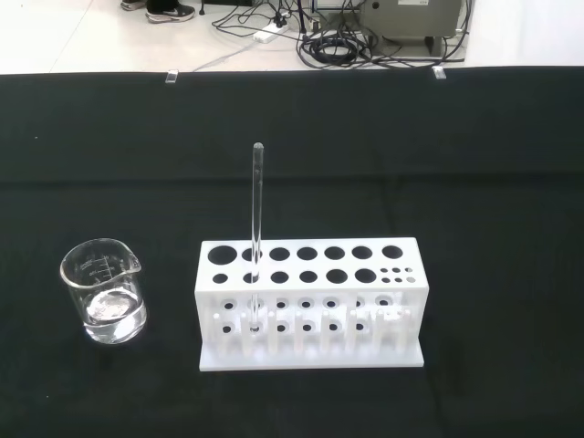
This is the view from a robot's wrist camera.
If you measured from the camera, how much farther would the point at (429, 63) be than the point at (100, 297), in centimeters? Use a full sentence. The depth offset of the point at (429, 63) relative to the point at (100, 297) is 206.5 cm.
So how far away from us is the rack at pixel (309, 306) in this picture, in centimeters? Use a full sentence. Relative to the camera, the rack at pixel (309, 306) sits at a depth of 56.8 cm.
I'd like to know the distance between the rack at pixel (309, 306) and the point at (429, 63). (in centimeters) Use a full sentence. The segment joining the rack at pixel (309, 306) and the point at (429, 63) has a length of 229.5 cm.
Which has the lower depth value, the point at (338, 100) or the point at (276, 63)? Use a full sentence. Between the point at (338, 100) and the point at (276, 63), the lens is nearest to the point at (338, 100).
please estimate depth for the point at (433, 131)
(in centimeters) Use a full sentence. Judging by eye, the point at (433, 131) is 90.4 cm from the camera.
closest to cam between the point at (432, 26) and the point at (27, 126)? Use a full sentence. Between the point at (432, 26) and the point at (27, 126), the lens is nearest to the point at (27, 126).
